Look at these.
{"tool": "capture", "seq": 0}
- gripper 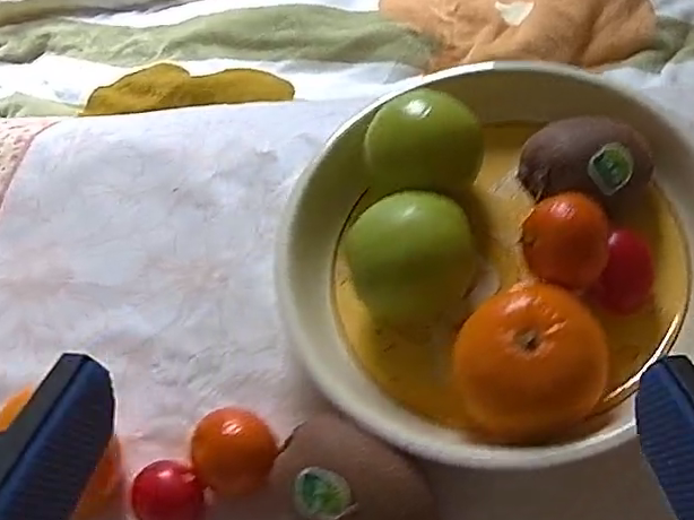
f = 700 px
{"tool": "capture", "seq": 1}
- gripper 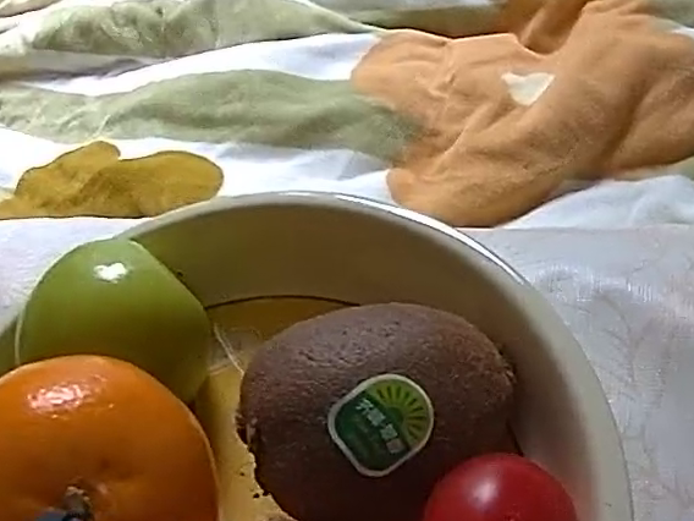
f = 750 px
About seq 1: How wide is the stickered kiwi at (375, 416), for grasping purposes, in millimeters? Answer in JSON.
{"result_mm": 60}

